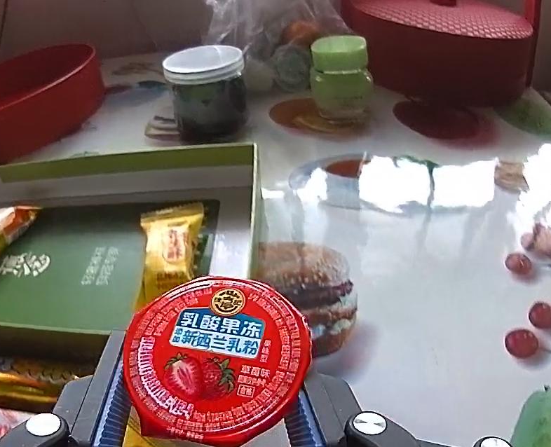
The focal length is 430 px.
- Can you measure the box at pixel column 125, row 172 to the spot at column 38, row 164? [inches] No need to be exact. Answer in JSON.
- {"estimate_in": 3}
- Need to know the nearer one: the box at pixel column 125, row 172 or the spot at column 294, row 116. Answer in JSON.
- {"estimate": "box at pixel column 125, row 172"}
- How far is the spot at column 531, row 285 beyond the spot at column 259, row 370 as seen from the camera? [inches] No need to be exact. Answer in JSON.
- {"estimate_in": 5}
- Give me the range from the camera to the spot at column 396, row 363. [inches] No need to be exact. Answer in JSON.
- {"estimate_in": 8}
